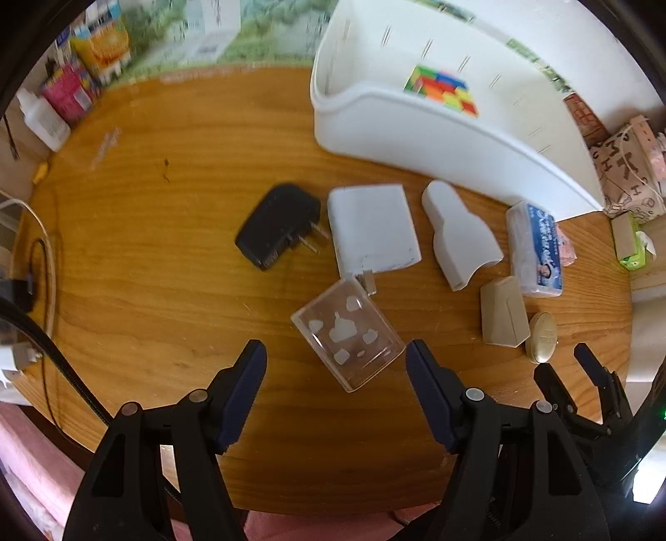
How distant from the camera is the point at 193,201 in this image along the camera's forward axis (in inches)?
6.87

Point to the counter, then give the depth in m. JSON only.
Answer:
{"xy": [175, 208], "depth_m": 0.171}

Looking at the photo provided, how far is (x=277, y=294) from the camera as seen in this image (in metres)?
0.174

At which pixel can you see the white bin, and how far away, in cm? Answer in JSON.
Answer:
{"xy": [437, 137], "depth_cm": 14.6}

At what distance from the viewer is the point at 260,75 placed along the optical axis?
203 millimetres

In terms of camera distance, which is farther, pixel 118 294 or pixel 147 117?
pixel 147 117

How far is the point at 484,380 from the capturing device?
0.610 ft

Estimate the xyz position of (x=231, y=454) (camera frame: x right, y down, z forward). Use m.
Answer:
(-0.078, 0.133, 0.149)

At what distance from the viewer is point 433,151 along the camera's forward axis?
0.537 ft

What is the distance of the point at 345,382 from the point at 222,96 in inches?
11.26

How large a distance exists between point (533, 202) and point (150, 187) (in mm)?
358

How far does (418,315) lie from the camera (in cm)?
18.6

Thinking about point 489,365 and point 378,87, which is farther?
point 489,365

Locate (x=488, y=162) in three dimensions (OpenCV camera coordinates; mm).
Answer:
(119, -90, 157)

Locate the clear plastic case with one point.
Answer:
(348, 335)

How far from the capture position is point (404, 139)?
0.518ft

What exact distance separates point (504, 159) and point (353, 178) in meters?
0.124

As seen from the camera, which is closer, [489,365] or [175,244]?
[175,244]

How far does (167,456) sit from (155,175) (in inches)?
9.49

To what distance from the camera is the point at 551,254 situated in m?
0.180
